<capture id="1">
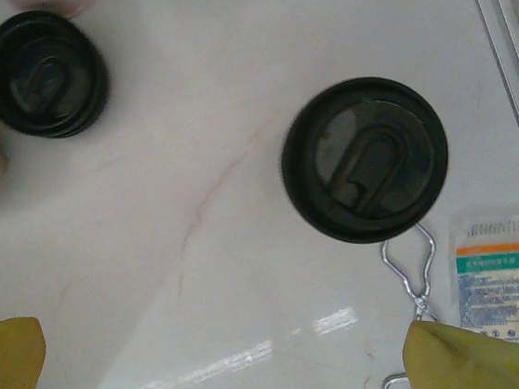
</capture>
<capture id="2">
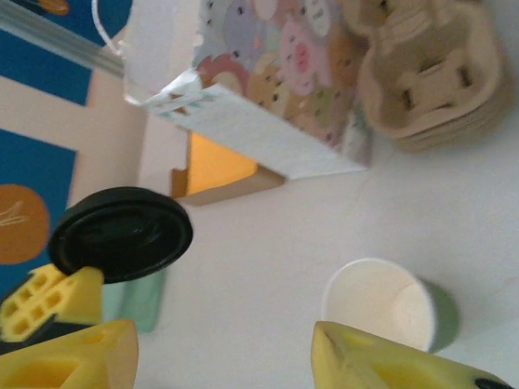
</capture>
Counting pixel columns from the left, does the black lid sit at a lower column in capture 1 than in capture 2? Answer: no
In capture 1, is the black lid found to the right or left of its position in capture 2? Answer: right
